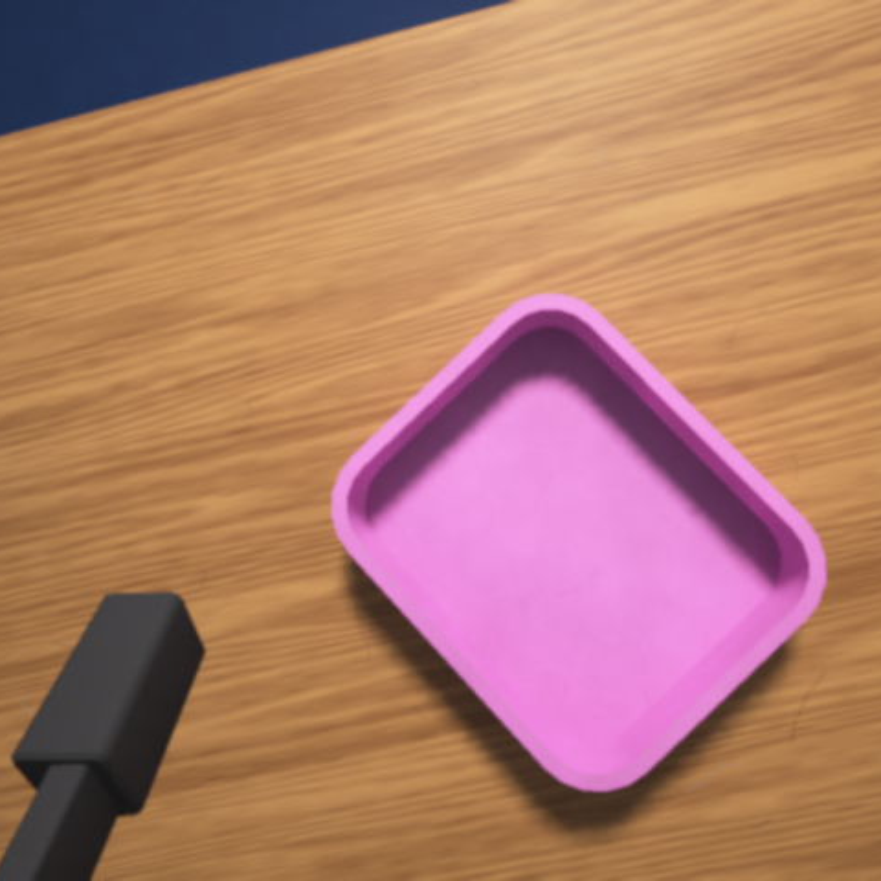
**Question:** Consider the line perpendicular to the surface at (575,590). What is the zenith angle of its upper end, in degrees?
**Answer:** 0

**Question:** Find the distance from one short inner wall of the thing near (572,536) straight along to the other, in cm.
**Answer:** 11.8

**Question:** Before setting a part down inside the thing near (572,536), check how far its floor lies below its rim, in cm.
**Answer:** 2.3

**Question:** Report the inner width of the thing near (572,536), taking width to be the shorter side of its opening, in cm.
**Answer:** 9.6

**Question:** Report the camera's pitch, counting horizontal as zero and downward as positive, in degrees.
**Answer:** 81

